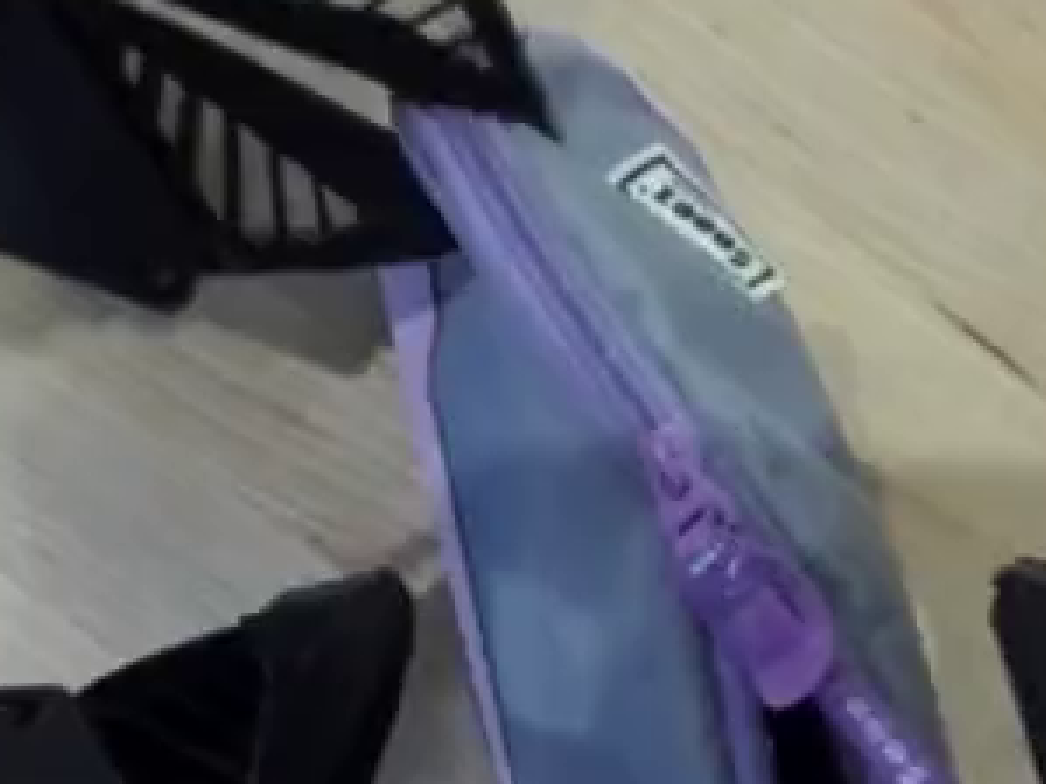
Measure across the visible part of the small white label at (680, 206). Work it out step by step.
Physical span ≈ 3.7 cm
Edges: (633, 159), (769, 295)
Span in pixels = √((769 − 633)² + (295 − 159)²) = 192 px
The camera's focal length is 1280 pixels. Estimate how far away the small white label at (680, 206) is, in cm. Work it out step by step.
Distance from the camera = focal length × physical span ÷ span in pixels = 1280 × 3.7 ÷ 192 = 24.7 cm
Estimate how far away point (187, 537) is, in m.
0.300
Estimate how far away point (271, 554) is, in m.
0.301
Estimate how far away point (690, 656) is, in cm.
21.4
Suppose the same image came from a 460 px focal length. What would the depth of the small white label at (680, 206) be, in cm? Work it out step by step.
Distance from the camera = focal length × physical span ÷ span in pixels = 460 × 3.7 ÷ 192 = 8.9 cm
